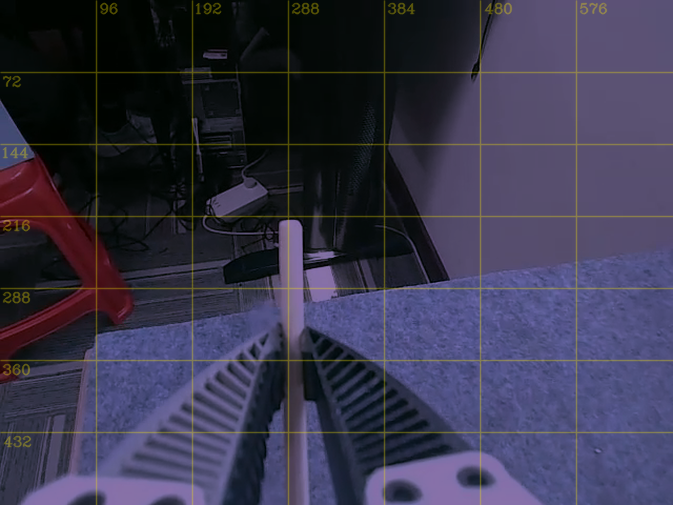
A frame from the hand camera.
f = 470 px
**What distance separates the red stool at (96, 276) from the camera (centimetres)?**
Maybe 93.8 centimeters.

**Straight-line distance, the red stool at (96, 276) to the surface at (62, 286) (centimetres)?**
I'd say 25.4 centimeters.

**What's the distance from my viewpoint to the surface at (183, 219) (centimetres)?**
Maybe 128.1 centimeters.

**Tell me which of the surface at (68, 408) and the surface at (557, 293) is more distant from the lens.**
The surface at (68, 408) is the more distant one.

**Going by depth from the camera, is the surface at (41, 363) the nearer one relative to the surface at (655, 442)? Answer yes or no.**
No

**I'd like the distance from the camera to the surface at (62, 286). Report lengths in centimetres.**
Around 112.3 centimeters.

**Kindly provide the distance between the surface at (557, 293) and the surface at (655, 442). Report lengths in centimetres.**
Straight line: 10.6 centimeters.

